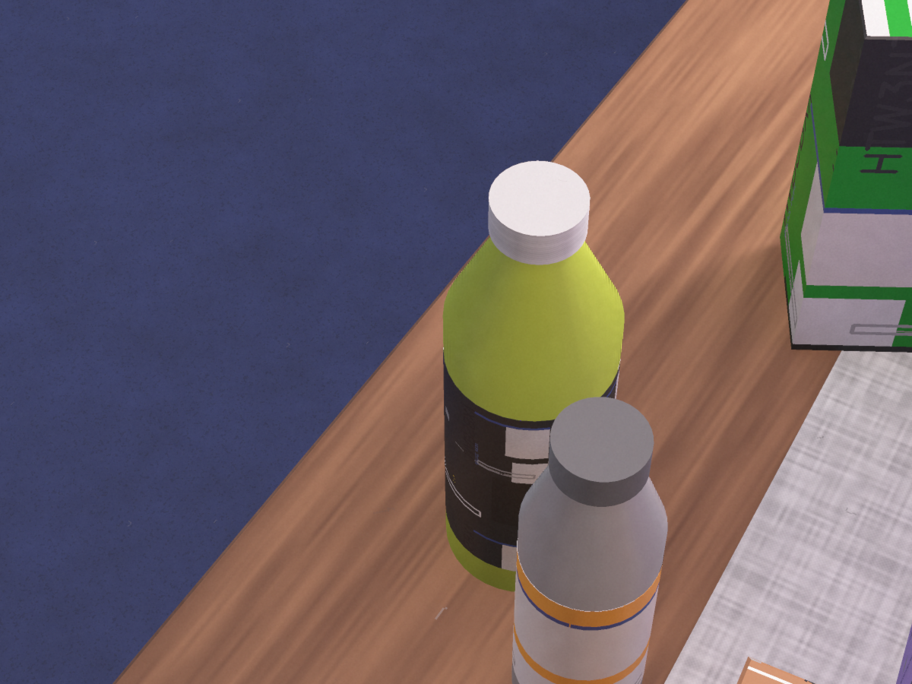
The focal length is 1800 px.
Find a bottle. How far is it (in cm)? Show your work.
Pixel: (520, 356)
Opposite edges: (443, 376), (618, 376)
Span in the image = 618 - 443 = 175 px
Physical span ~ 5.7 cm
Distance = focal length * physical span / span in the image = 1800 * 5.7 / 175 = 58.6 cm
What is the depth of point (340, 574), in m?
0.664
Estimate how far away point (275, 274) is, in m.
1.642
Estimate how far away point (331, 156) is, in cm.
173.2
